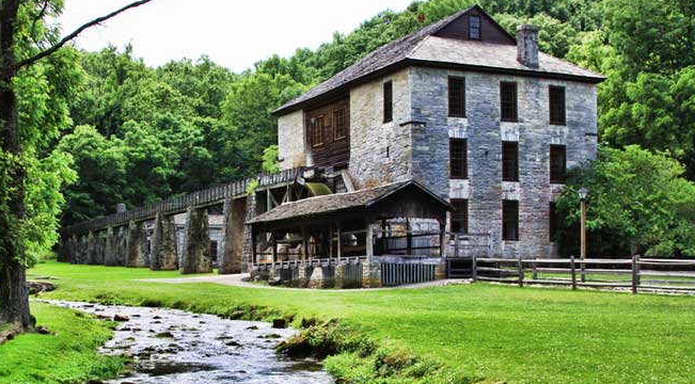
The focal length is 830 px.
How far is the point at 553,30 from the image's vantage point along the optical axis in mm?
78111

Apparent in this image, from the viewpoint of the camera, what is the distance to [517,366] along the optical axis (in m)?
10.9

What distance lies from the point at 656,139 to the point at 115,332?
35.9m

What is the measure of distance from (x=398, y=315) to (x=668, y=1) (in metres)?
38.5

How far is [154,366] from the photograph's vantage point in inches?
577

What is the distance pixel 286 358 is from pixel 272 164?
47378mm

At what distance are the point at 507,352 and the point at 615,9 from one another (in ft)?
138

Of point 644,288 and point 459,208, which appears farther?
point 459,208

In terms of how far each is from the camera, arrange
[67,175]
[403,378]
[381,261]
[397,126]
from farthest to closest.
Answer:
[397,126] → [381,261] → [67,175] → [403,378]

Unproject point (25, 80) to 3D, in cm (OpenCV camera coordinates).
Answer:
(-733, -254, 1855)

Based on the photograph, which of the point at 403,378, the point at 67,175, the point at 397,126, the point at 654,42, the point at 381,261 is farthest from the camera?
the point at 654,42

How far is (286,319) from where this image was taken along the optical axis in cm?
2183

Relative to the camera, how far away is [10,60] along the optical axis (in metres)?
16.3

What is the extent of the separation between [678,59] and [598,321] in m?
37.4

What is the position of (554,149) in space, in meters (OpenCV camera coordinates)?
(10.58, -2.15, 43.37)

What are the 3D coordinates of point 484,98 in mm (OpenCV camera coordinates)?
(6687, -4583, 41410)

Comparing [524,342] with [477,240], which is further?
[477,240]

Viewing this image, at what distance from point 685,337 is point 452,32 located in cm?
3231

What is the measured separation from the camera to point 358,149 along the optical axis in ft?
144

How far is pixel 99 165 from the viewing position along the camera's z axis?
7853 centimetres

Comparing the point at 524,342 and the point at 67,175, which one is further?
the point at 67,175

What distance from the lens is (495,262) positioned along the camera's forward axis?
37695mm

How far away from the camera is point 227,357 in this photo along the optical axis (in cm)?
1560
